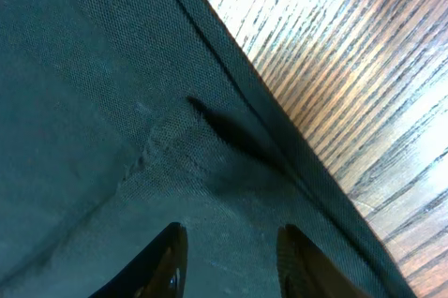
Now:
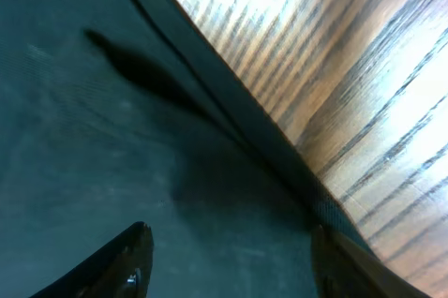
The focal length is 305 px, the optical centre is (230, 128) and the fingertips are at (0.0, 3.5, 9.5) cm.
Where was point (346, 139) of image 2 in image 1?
[391, 192]
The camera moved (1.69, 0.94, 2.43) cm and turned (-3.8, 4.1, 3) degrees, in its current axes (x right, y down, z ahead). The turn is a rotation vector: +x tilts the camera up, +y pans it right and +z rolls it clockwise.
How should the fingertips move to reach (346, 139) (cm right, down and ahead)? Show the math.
Match in image 1: (391, 192)
Lens distortion: small
With the camera's turn undone = (391, 192) rotated by (3.8, -4.1, -3) degrees = (365, 162)
Disparity in y = 162 - 139 = 23 px
Pixels from centre = 162 - 128 = 34 px
Depth = (focal length × move down - pixels from centre × move ahead) / disparity = (305 × 0.94 - 34 × 2.43) / 23 = (286.7 - 82.62) / 23 = 204.08 / 23 = 8.9 cm
Right of the camera = (x - centre x) × depth / focal length = (346 - 230) × 8.9 / 305 = 3.4 cm
Down from the camera = (y - centre y) × depth / focal length = (139 - 128) × 8.9 / 305 = 0.3 cm
From the fingertips = (right, down, depth) - fingertips = (3.4, 0.3, 8.9) - (0.0, 3.5, 9.5) = (3.4, -3.2, -0.6) cm
Between the fingers? no
